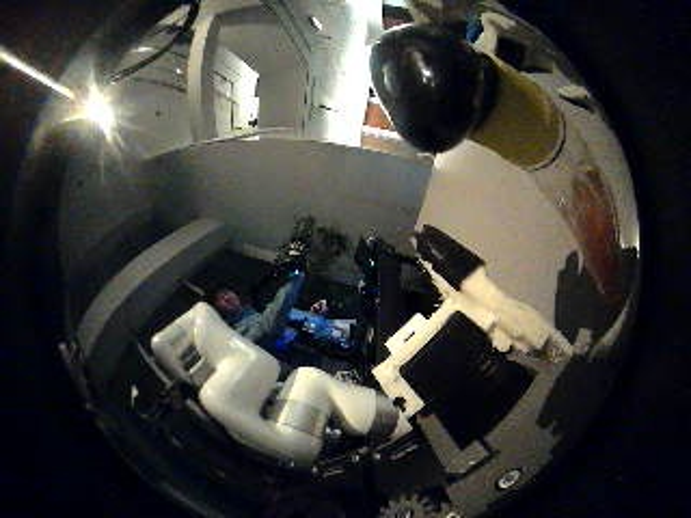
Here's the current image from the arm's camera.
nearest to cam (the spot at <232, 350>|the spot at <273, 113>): the spot at <232, 350>
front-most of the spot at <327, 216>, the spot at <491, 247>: the spot at <491, 247>
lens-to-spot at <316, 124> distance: 3.74 meters
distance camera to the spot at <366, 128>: 3.92 meters
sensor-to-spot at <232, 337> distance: 0.25 meters
